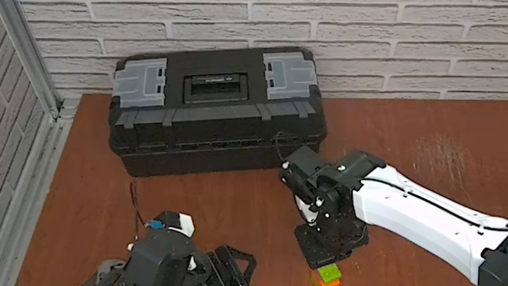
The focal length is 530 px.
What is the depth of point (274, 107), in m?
0.99
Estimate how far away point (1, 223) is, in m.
1.07
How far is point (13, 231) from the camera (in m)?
1.07
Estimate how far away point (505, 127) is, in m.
1.22
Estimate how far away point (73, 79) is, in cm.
122.2
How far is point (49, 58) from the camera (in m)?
1.17
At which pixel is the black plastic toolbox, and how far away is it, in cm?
(239, 107), 98.3 cm
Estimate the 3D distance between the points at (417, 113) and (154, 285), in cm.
82.9
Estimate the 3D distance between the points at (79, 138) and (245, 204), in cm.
41.4
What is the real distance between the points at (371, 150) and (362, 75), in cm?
17.9
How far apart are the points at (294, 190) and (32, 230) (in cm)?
56.8
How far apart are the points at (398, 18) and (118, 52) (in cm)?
60.1
